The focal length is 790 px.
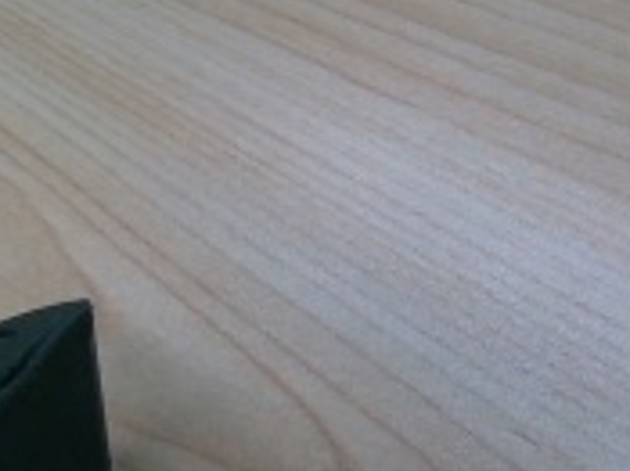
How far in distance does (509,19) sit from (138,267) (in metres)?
0.07

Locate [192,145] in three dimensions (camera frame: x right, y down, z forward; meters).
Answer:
(-0.019, -0.014, 0.126)

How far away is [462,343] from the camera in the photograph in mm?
107

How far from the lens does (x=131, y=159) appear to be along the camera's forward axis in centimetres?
12.5

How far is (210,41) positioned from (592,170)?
2.64 inches

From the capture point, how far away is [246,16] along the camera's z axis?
139mm

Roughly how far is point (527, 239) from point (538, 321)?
0.01 metres

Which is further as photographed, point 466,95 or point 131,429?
point 466,95

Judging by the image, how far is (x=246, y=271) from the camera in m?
0.11

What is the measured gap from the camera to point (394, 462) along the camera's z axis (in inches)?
3.92

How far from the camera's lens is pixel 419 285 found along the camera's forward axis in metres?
0.11

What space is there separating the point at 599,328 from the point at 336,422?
3.9 cm

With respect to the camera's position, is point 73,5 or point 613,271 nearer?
point 613,271

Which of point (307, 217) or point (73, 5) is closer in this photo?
point (307, 217)

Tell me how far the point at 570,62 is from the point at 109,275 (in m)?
0.08

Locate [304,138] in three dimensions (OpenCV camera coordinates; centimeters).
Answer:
(-0.1, -1.5, 12.5)

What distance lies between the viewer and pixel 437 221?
11.6 centimetres

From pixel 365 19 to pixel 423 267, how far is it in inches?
1.92

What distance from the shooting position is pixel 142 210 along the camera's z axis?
4.75 inches

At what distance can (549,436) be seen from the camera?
100mm

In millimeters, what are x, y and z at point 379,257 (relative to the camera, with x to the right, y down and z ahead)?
(10, 3, 114)
